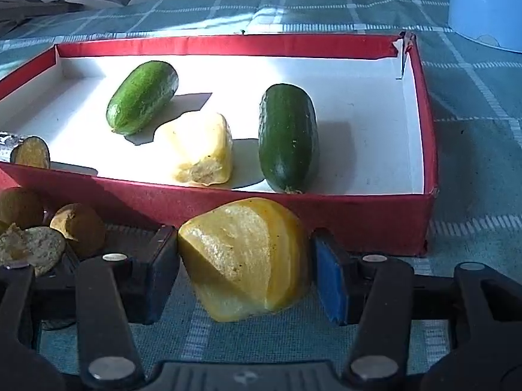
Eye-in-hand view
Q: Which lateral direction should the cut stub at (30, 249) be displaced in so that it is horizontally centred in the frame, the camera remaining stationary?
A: right
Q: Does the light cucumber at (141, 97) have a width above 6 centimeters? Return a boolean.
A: false
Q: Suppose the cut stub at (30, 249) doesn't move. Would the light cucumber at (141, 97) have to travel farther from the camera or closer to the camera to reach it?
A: closer
